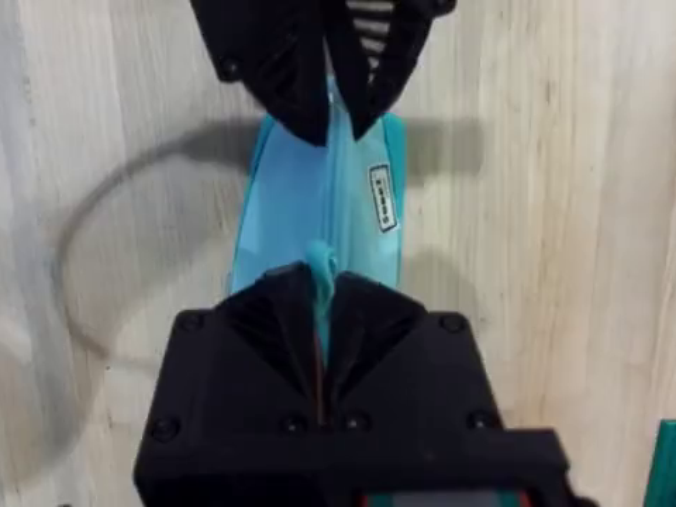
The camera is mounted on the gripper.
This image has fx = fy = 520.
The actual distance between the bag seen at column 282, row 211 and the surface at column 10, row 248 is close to 0.173 meters.
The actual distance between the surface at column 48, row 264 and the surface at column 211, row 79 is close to 0.140 meters.
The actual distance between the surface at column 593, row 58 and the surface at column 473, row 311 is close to 0.160 meters.
